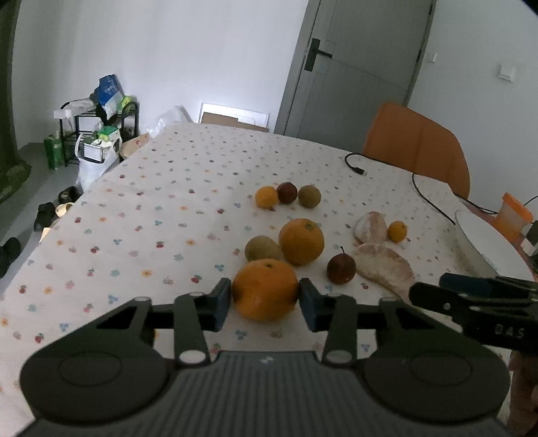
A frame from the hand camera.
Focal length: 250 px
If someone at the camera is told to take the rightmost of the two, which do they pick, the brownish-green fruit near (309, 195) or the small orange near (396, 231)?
The small orange.
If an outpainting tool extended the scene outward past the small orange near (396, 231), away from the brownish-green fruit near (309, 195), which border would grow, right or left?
Right.
